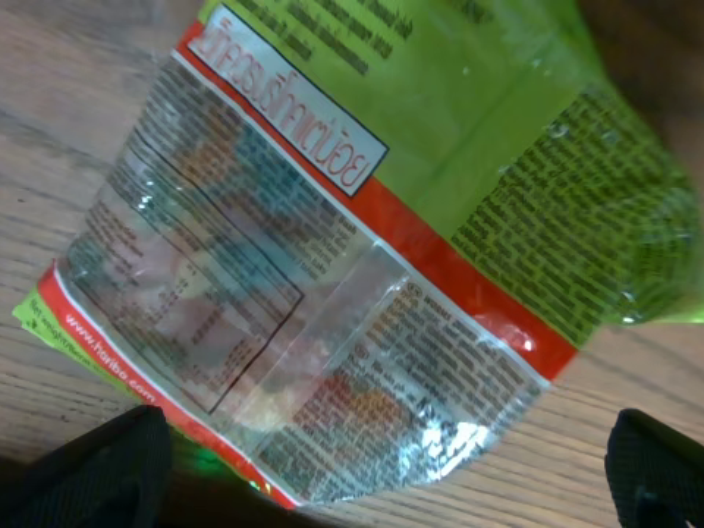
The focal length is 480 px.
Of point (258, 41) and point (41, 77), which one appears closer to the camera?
point (258, 41)

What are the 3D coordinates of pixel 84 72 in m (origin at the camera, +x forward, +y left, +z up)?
(0.122, 0.066, 0.047)

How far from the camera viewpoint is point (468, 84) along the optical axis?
0.08m

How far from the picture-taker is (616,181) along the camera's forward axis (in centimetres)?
8.1

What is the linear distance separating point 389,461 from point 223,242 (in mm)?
62

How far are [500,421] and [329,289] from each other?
0.146 ft

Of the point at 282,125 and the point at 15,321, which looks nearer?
the point at 282,125

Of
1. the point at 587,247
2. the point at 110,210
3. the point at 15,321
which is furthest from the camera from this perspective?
the point at 15,321

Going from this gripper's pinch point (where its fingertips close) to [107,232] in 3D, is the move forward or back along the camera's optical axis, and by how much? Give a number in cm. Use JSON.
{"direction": "forward", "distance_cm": 2.5}

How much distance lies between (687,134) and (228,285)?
12.7 centimetres

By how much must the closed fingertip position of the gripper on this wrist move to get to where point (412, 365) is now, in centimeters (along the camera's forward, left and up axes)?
(0.4, -0.7, 1.3)

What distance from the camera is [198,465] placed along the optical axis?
0.570ft

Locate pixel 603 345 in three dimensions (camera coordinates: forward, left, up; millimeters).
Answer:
(151, -83, -27)

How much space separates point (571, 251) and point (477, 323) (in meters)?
0.02

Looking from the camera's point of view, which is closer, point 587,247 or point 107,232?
point 587,247

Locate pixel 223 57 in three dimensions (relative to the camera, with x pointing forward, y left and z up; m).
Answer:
(0.101, 0.027, 0.043)

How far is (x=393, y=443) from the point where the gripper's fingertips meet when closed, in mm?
13

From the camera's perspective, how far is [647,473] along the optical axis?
7.8 cm

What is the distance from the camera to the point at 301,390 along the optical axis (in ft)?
0.36

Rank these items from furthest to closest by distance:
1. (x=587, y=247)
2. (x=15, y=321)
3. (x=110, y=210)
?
(x=15, y=321)
(x=110, y=210)
(x=587, y=247)

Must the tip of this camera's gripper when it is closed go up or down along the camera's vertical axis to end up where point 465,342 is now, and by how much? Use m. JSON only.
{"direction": "up", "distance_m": 0.018}

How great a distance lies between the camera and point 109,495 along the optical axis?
7.9 cm

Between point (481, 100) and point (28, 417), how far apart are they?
175 mm

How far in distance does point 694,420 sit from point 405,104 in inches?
6.33

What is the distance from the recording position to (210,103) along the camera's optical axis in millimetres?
105

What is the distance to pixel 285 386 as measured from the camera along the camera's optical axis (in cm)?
11.1

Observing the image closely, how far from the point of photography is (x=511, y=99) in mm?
83
